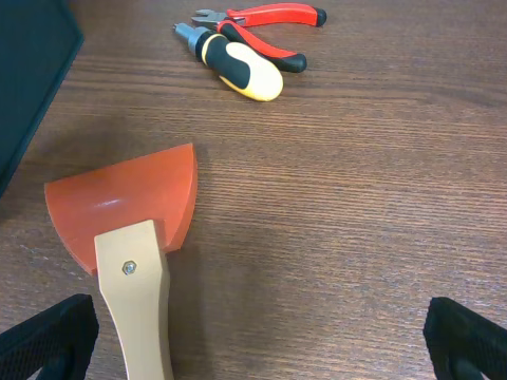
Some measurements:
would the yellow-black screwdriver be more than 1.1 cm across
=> Yes
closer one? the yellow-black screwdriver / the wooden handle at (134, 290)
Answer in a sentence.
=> It looks like the wooden handle is nearer.
